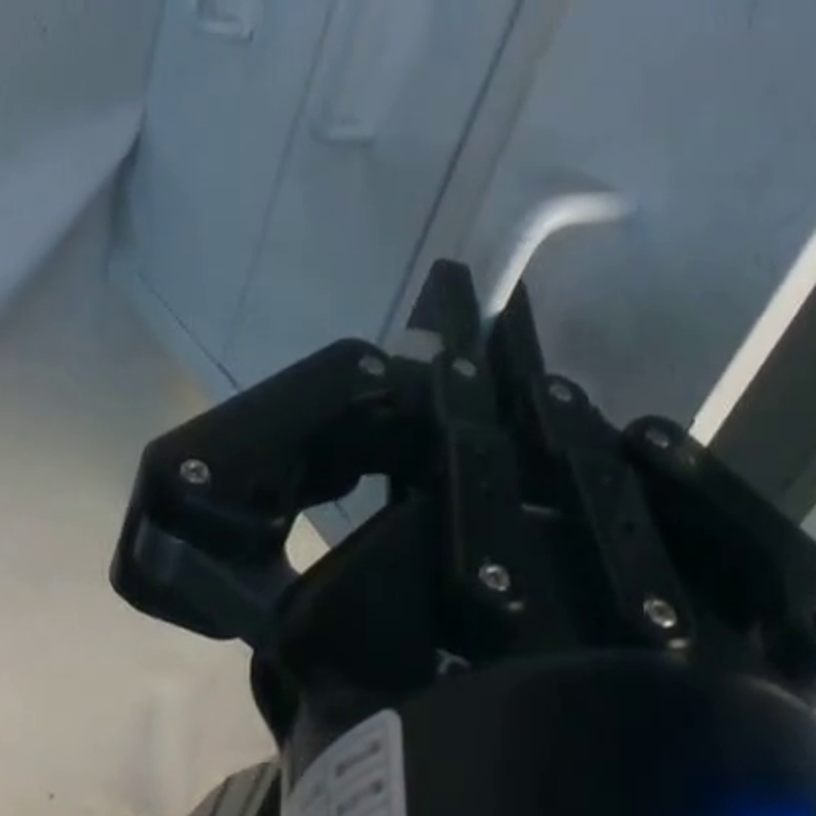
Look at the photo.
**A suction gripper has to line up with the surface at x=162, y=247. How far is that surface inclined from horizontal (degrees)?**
about 89 degrees

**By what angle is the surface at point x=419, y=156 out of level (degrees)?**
about 89 degrees

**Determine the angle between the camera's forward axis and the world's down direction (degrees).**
about 59 degrees

